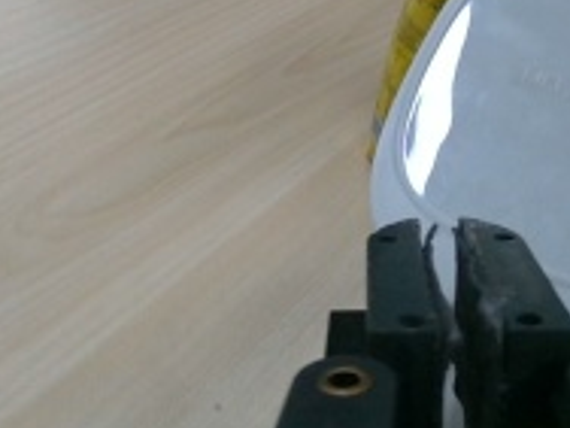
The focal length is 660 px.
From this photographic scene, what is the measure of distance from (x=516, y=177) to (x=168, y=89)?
27.0cm

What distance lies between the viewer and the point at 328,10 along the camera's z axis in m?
0.442

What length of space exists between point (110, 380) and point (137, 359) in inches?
0.45

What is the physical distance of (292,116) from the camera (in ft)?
1.154

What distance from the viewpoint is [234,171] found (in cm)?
31.8

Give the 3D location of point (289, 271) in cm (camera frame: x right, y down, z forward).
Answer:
(0.3, 2.4, 27.3)

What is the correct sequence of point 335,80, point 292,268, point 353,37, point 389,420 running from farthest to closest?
point 353,37 → point 335,80 → point 292,268 → point 389,420

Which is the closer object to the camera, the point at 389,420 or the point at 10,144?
the point at 389,420

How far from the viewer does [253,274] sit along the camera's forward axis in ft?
0.890

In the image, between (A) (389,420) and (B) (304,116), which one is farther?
(B) (304,116)

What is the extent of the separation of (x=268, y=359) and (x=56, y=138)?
16.2 cm

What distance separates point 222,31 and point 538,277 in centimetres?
35.8

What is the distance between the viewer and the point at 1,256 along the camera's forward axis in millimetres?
277

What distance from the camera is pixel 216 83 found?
371 millimetres

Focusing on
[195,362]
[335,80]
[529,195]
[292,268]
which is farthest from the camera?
[335,80]

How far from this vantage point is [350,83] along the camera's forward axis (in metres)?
0.377

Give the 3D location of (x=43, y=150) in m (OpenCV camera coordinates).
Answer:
(-0.109, -0.029, 0.325)

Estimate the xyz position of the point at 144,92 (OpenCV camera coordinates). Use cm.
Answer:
(-7.2, -6.3, 36.2)

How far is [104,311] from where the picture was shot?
258 millimetres

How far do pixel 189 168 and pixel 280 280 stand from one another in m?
0.080

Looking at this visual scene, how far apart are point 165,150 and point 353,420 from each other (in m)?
0.276

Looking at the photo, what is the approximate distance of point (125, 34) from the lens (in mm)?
406

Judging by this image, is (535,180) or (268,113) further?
(268,113)
